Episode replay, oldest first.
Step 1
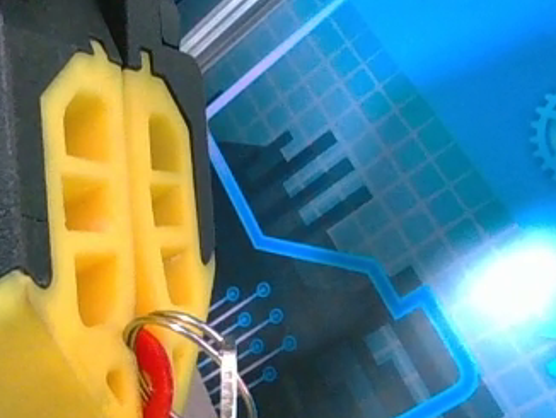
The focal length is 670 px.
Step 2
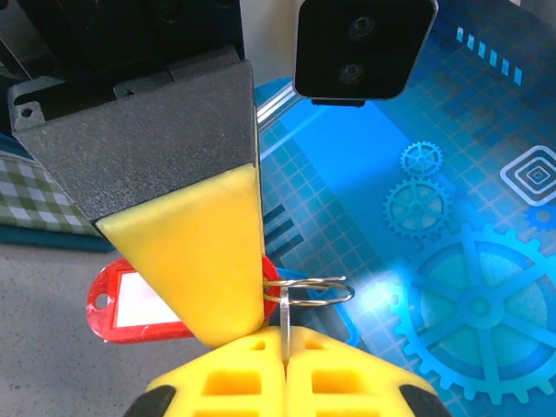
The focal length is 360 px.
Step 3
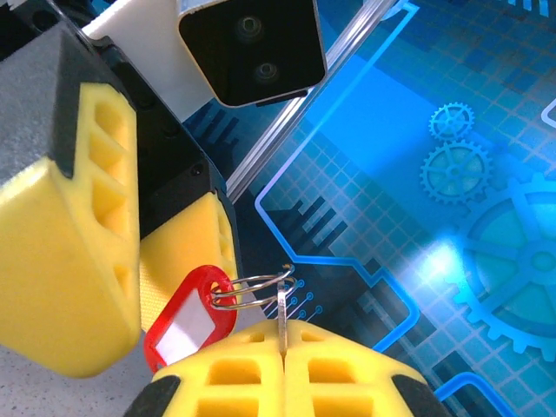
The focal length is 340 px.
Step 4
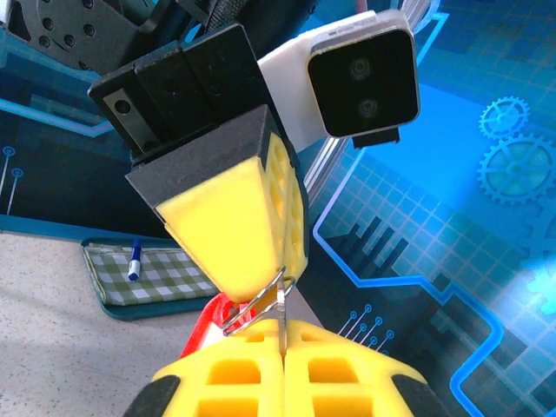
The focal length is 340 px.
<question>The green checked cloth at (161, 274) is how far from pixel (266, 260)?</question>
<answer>66 cm</answer>
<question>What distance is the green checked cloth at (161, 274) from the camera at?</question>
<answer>70 cm</answer>
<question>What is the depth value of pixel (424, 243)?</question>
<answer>69 cm</answer>
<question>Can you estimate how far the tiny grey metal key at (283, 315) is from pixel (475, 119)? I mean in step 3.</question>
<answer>69 cm</answer>
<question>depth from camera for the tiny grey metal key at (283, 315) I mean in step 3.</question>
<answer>8 cm</answer>
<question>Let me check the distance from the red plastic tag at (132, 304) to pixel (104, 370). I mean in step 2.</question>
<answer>52 cm</answer>
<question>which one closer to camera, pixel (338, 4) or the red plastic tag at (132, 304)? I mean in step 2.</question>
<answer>the red plastic tag at (132, 304)</answer>
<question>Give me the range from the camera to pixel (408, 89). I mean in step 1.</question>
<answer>78 cm</answer>
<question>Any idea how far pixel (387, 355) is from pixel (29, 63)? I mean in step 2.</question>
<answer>66 cm</answer>
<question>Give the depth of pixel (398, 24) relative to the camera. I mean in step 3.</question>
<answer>77 cm</answer>
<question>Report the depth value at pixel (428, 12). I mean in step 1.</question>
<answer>79 cm</answer>
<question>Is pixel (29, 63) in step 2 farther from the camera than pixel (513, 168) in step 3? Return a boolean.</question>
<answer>false</answer>
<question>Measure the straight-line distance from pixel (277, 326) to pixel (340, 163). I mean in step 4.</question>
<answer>85 cm</answer>
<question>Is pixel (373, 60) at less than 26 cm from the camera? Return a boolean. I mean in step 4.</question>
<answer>true</answer>
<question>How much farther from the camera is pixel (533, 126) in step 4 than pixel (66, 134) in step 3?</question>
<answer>51 cm</answer>
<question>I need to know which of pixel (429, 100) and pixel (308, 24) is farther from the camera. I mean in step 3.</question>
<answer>pixel (429, 100)</answer>
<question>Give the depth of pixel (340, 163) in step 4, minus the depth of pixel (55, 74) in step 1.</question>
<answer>82 cm</answer>
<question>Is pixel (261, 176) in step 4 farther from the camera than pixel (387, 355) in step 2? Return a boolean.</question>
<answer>false</answer>
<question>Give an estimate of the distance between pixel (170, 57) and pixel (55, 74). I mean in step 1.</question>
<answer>3 cm</answer>
